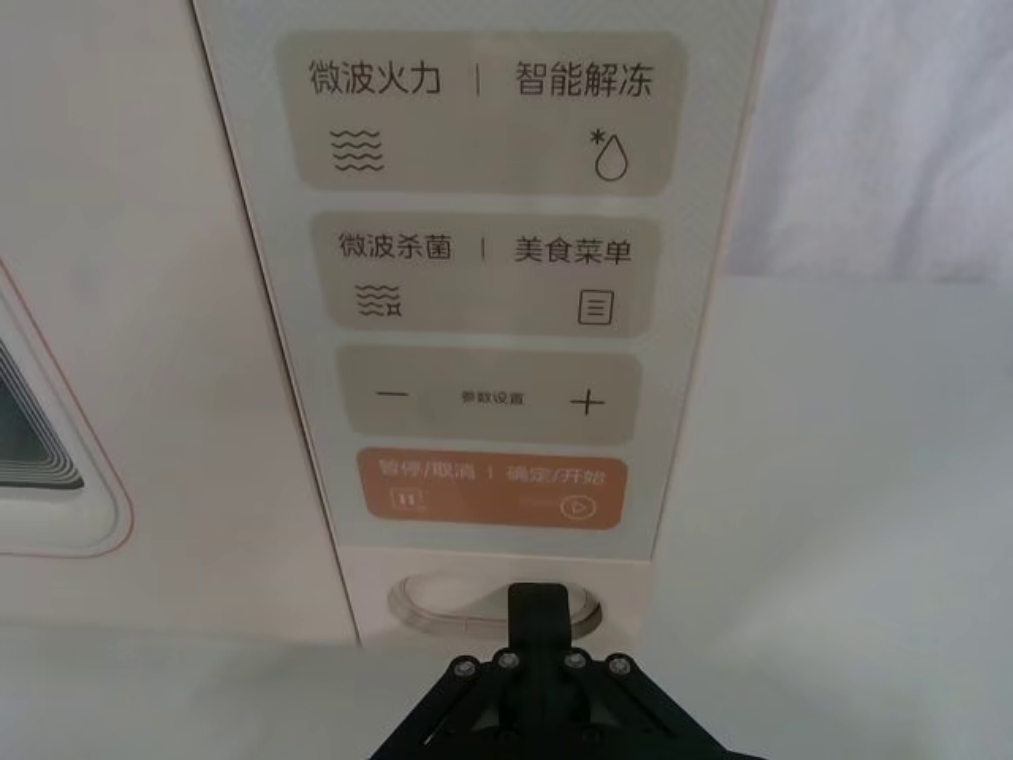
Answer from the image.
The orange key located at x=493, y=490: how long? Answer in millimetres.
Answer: Roughly 59 millimetres.
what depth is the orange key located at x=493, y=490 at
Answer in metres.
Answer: About 0.139 metres.
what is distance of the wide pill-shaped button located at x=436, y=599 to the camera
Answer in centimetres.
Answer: Roughly 16.7 centimetres.
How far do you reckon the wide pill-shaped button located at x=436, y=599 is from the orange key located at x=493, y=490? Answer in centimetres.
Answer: Estimated: 4.8 centimetres.
